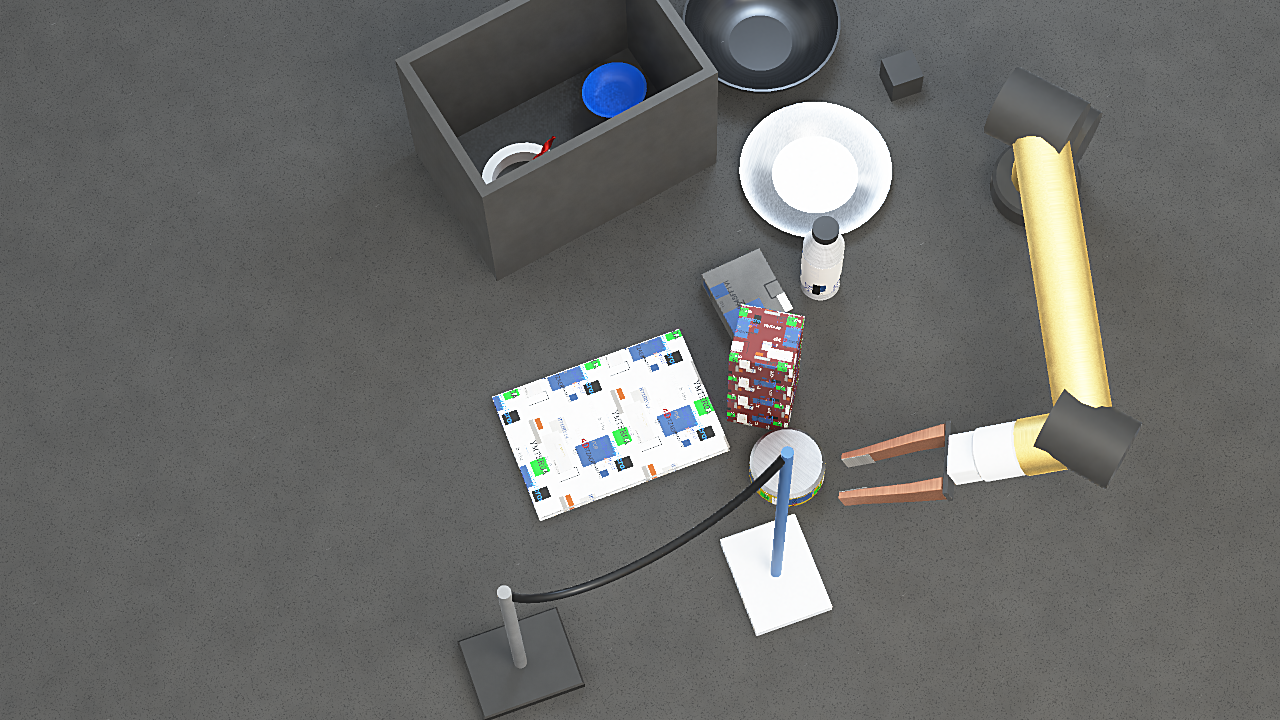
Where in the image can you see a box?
(764, 367)

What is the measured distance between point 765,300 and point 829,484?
22.8 cm

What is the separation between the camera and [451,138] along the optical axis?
2.747m

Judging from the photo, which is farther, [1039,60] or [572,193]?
[1039,60]

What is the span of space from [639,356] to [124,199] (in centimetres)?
64.9

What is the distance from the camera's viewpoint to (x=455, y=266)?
2.930 meters

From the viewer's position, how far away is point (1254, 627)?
274.2cm

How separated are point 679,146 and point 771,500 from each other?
0.424 metres

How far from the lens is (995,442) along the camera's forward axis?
261.6 cm

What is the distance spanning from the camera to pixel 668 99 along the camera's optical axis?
2.763 m

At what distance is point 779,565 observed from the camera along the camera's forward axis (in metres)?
2.721

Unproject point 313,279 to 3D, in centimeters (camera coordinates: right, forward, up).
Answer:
(-38.2, 292.7, 9.4)

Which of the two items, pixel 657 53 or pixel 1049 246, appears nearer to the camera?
pixel 1049 246

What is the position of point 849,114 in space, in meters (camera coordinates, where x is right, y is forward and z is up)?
(0.250, 2.978, 0.292)

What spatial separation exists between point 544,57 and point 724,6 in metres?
0.249

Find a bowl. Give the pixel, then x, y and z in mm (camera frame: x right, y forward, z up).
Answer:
(613, 89), at (-31, 2965, 321)

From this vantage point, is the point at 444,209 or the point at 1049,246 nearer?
the point at 1049,246

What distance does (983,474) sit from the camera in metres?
2.629

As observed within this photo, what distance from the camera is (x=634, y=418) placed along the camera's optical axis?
2.840 m
